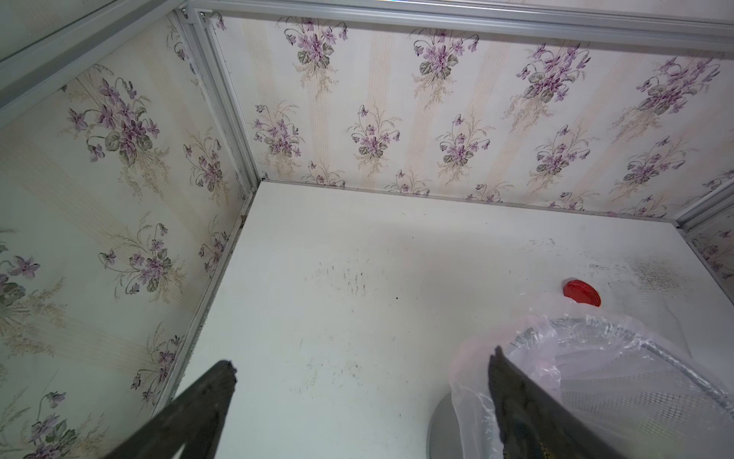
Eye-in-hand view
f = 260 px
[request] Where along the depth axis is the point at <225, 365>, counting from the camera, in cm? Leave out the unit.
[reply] 9.2
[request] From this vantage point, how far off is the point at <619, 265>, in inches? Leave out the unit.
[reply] 23.8
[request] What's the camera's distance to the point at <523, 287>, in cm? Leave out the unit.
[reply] 55.7
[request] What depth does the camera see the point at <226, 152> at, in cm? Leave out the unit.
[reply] 58.7
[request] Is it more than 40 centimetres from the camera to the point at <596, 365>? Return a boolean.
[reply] False
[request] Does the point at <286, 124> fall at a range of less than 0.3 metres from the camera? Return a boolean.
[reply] False
